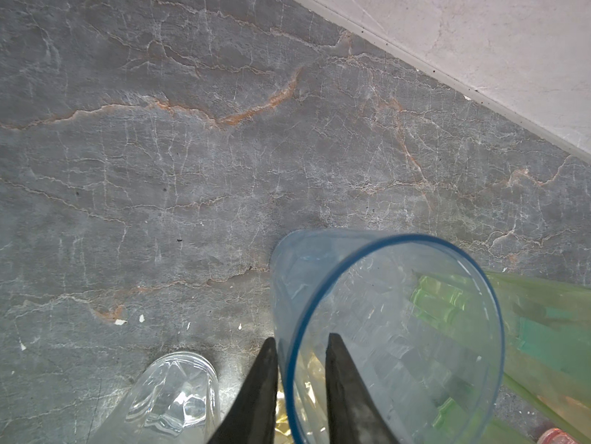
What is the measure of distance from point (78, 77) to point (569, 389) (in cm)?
34.4

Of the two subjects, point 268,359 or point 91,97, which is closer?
point 268,359

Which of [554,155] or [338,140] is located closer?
[338,140]

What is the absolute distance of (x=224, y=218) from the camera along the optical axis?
0.20 metres

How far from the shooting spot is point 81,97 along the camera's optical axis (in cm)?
17.6

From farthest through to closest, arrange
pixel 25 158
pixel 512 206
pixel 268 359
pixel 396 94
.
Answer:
pixel 512 206 > pixel 396 94 > pixel 25 158 > pixel 268 359

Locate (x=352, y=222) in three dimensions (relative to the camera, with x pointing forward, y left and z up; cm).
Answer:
(22.7, -5.3, 0.0)

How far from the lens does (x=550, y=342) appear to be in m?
0.14

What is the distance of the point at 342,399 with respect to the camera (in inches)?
2.74

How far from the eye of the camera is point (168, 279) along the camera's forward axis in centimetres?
19.6

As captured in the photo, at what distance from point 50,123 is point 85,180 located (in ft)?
0.13

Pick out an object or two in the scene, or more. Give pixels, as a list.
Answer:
- blue glass (391, 326)

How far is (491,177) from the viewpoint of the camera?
0.853 feet

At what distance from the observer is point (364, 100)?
0.22 metres

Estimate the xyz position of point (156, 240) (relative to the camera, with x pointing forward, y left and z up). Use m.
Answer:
(0.193, 0.105, -0.013)

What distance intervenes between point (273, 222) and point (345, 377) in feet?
0.48

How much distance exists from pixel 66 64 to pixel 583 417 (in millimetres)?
361

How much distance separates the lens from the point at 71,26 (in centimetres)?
17.2
